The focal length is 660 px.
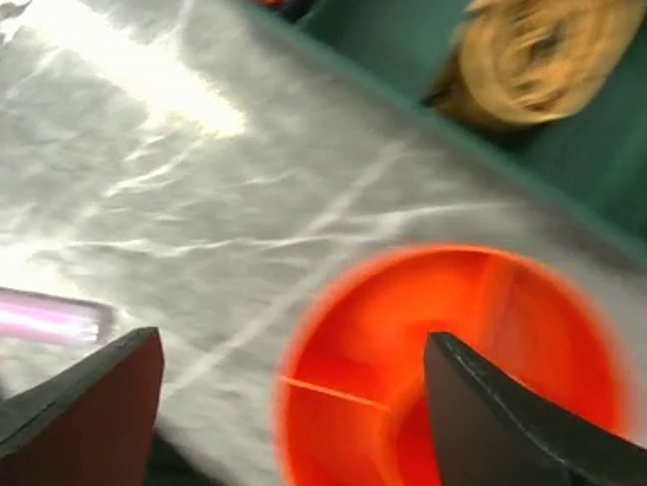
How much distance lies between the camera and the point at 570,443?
0.08 meters

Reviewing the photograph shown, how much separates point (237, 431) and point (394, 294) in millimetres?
128

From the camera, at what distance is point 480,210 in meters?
0.36

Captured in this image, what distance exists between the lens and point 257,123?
36.0cm

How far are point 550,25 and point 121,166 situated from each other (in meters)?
0.23

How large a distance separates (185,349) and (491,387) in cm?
28.4

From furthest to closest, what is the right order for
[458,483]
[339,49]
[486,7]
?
[339,49]
[486,7]
[458,483]

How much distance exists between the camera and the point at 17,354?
367mm

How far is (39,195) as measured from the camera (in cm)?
36.2

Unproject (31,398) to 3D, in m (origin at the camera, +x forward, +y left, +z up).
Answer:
(0.100, 0.045, -0.024)

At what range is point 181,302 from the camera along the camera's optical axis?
1.199ft

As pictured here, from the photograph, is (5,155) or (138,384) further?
(5,155)

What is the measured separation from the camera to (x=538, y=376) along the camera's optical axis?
0.34 metres

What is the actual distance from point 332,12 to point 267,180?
9.3 centimetres

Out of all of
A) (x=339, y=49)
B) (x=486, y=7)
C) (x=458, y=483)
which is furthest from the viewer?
(x=339, y=49)

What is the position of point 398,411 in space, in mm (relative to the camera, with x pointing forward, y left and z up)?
(271, -31, -70)

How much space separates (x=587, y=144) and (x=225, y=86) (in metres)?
0.20

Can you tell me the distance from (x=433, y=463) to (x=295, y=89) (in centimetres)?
20.4

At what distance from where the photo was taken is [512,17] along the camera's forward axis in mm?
304

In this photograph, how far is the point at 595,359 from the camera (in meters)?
0.29

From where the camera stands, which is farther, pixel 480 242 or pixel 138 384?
pixel 480 242

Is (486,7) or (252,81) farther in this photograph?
(252,81)

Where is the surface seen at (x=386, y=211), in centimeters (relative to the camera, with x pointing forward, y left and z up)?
(36.3, -3.4, 1.7)
